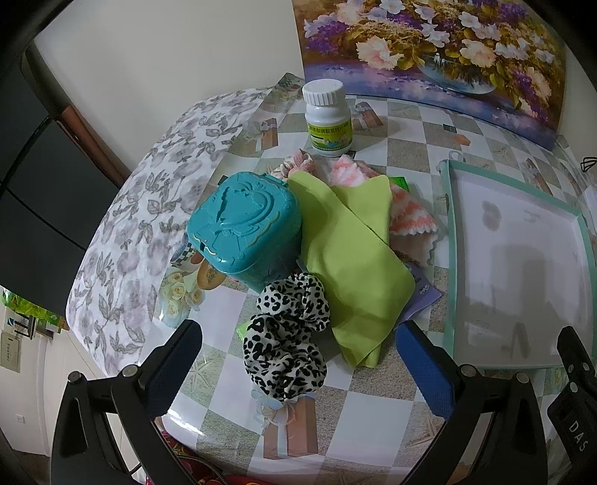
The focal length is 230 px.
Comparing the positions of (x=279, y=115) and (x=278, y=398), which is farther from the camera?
(x=279, y=115)

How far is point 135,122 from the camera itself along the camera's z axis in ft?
2.19

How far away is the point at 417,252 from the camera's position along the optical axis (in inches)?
7.76

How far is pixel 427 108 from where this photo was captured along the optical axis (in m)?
0.31

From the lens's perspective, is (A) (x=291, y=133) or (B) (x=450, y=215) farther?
(A) (x=291, y=133)

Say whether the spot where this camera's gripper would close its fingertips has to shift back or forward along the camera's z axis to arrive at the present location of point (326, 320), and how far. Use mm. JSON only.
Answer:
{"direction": "forward", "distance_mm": 30}

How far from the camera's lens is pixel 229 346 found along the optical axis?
8.25 inches

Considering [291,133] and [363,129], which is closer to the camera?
[363,129]

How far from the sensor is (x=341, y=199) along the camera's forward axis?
0.19 metres

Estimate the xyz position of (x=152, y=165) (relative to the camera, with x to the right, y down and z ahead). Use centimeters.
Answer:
(-32.7, -20.6, 41.0)

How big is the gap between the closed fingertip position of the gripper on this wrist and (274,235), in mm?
59

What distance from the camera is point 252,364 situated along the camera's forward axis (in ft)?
0.48

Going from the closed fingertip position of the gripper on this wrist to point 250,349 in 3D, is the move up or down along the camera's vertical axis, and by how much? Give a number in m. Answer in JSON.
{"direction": "down", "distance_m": 0.027}

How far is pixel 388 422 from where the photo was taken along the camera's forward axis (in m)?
0.15

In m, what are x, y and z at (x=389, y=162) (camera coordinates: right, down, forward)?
(0.122, -0.125, 0.269)

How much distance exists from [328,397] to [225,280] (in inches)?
6.25

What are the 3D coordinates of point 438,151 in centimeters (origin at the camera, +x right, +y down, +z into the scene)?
(20.5, -15.2, 26.0)

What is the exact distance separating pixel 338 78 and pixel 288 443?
0.55 metres

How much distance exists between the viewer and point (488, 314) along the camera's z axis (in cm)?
16.2

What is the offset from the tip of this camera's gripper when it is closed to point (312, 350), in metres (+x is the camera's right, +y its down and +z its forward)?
(0.011, 0.034, 0.026)

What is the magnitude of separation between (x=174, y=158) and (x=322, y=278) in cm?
41.1

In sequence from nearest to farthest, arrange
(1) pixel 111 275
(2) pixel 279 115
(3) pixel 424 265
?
(3) pixel 424 265 → (1) pixel 111 275 → (2) pixel 279 115

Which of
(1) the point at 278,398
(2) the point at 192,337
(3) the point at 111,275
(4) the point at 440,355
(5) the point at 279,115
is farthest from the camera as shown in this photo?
(5) the point at 279,115

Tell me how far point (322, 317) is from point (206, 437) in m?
0.18

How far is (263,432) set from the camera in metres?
0.16

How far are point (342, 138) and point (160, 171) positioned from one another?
0.36 m

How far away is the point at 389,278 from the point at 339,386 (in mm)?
102
